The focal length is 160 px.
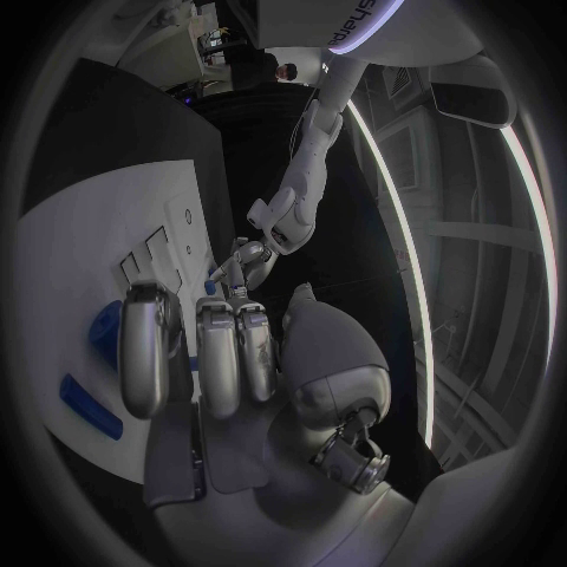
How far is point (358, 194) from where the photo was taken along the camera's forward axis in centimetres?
106.6

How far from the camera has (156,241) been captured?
0.453ft

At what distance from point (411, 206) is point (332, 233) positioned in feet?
6.406

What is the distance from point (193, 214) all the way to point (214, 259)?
13.7 cm

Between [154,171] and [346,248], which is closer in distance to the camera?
[154,171]

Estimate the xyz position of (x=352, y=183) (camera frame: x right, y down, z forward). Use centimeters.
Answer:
(56.8, -62.4, 107.7)

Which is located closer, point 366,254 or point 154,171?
point 154,171

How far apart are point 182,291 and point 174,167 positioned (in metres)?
0.163

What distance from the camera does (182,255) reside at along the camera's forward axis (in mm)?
217

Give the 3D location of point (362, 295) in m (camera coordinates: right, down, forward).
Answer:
(0.527, 0.065, 0.942)

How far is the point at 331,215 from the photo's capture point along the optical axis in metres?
1.008

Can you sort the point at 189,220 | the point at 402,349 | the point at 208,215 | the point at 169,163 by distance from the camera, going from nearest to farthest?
the point at 169,163
the point at 189,220
the point at 208,215
the point at 402,349

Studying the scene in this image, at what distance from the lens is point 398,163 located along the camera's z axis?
1.805 m

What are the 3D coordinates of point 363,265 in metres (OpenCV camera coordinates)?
(0.556, -0.097, 0.975)

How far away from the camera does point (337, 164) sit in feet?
3.440

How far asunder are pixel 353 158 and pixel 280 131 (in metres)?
0.613

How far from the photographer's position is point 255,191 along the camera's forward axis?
3.081ft

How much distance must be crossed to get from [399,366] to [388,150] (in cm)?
260.2

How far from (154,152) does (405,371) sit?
151.7cm

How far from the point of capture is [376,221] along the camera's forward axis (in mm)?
1040

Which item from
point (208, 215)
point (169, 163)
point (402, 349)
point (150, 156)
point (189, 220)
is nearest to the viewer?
point (150, 156)

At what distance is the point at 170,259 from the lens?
6.57 inches
